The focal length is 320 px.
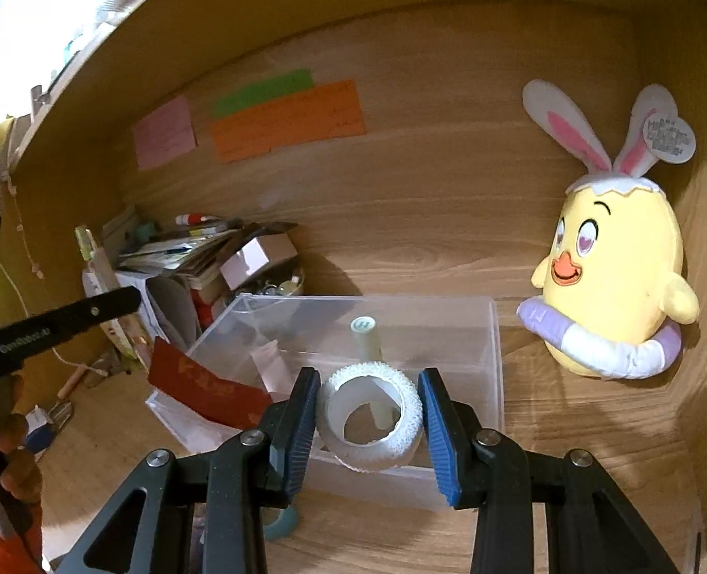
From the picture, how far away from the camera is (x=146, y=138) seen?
0.39 metres

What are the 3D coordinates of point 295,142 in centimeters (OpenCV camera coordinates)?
(-6.9, -17.0, 34.2)

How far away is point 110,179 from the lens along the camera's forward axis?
0.43 metres

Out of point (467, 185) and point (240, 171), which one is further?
point (240, 171)

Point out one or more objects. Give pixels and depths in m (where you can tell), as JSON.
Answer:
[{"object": "red envelope", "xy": [202, 388], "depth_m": 0.206}, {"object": "pale green tube", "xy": [367, 339], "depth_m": 0.190}, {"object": "bin", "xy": [493, 359], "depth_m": 0.193}, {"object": "white tape roll", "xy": [372, 424]}, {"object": "yellow bunny plush", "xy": [614, 292], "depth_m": 0.170}]

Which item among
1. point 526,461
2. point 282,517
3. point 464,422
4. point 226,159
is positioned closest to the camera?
point 526,461

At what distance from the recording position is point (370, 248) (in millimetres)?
385

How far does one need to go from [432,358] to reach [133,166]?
0.55 meters

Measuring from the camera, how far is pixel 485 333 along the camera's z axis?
0.27 m

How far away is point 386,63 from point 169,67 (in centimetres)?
27.4

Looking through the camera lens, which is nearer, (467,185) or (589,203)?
(589,203)

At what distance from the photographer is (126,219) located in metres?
0.43

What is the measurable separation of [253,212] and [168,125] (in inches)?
7.99

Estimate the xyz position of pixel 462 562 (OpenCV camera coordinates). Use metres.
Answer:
(0.066, 0.172, 0.134)

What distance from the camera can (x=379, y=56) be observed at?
264 mm

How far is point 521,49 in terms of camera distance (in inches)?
8.41

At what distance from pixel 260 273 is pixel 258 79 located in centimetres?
23.9

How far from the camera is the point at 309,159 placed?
1.143 ft
